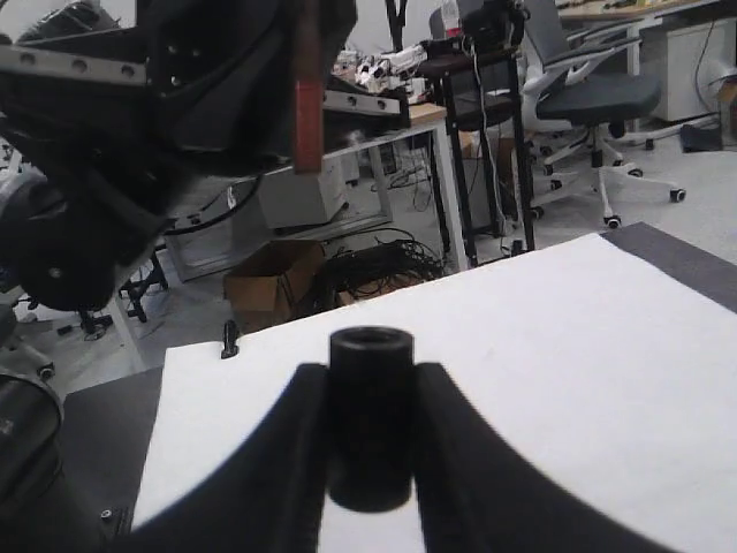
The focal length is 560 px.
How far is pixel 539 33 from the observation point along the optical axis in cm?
225.2

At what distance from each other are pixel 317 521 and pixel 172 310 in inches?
100.90

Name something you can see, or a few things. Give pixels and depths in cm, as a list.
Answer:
- black sleeve (371,415): 10.5 cm
- bolt (306,92): 15.6 cm

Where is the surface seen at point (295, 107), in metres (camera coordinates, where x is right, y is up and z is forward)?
(-0.021, 0.040, 0.157)

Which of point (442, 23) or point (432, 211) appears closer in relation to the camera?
point (442, 23)

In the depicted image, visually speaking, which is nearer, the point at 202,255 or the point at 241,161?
the point at 241,161

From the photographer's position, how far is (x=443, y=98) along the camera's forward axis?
1.879 metres

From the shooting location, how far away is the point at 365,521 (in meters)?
0.430

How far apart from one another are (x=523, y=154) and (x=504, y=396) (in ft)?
5.619

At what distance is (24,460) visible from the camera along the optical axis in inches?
15.05

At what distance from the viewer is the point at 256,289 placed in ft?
6.618

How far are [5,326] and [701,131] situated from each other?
3234 mm

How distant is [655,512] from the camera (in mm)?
385

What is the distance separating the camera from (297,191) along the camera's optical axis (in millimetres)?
2984

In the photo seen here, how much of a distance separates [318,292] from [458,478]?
2.026 meters

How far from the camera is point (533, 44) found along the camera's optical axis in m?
2.223

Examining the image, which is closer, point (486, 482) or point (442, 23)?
point (486, 482)

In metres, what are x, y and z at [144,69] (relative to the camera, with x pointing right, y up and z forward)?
(-0.078, 0.063, 0.197)
